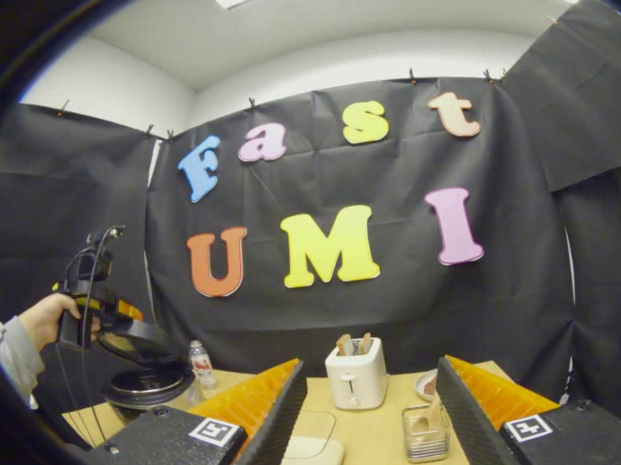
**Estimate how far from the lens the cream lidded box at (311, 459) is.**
Close to 294 mm.

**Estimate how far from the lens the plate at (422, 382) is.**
Close to 583 mm.

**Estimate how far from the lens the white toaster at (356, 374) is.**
Close to 529 mm.

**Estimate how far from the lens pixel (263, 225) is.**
Close to 1085 mm.

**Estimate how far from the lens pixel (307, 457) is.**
Close to 300 mm.

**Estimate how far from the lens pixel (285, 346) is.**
Close to 937 mm.

